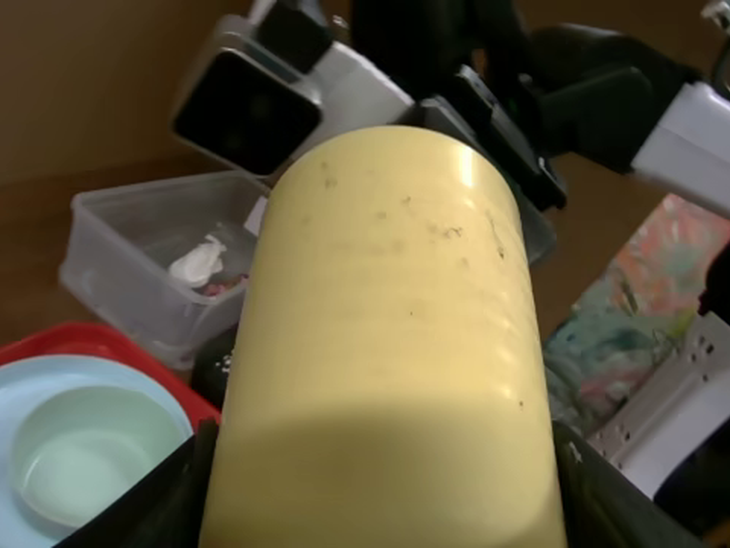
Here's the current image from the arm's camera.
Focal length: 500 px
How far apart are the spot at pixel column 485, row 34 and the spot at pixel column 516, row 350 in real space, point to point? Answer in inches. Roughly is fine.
8 inches
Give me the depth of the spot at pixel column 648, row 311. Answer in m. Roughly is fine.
2.26 metres
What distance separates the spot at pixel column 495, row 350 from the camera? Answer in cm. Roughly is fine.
8 centimetres
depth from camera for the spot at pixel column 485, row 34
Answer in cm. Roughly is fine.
23 centimetres
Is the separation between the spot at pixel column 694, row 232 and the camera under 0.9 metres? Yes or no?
No
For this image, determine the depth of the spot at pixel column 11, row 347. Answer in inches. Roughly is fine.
17 inches
